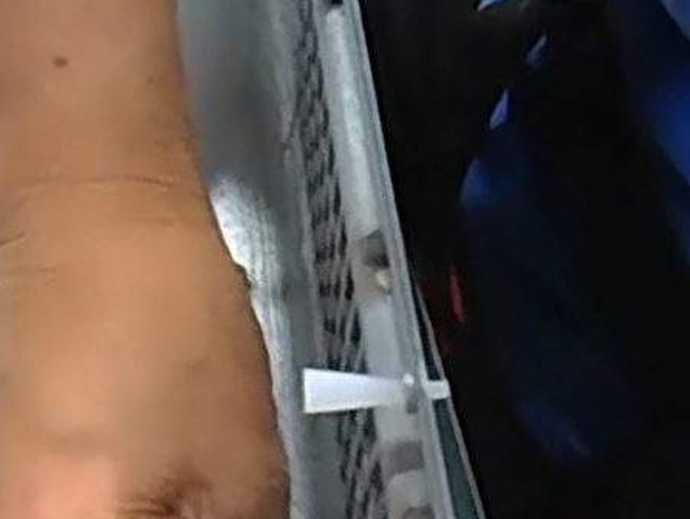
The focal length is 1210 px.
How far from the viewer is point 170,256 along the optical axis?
8.64 inches

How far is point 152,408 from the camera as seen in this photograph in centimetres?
20.3

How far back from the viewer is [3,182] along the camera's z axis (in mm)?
224

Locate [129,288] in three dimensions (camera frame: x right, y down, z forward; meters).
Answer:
(-0.038, 0.005, 0.212)

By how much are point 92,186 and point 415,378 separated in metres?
0.080

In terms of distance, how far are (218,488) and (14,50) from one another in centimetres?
8.9

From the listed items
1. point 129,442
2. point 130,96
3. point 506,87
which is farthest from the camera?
point 506,87

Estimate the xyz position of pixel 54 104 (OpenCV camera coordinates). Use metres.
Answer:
(-0.054, -0.029, 0.219)

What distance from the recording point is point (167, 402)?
205 mm

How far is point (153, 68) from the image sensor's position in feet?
0.730

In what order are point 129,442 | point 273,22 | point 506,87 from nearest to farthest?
1. point 129,442
2. point 273,22
3. point 506,87

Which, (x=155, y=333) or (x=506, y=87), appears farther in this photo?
(x=506, y=87)

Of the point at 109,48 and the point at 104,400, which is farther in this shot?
the point at 109,48

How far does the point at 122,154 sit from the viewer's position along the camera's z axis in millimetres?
219

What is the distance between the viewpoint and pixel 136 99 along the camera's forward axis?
0.723 feet

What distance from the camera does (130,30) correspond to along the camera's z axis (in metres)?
0.223

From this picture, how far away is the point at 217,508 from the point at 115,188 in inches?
2.36

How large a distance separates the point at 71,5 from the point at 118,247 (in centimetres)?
4.7

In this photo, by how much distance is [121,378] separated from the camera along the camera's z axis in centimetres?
20.4

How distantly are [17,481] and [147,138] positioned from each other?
66mm

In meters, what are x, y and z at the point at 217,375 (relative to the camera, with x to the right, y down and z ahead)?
(-0.023, 0.021, 0.214)

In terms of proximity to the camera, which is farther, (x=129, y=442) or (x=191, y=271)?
(x=191, y=271)
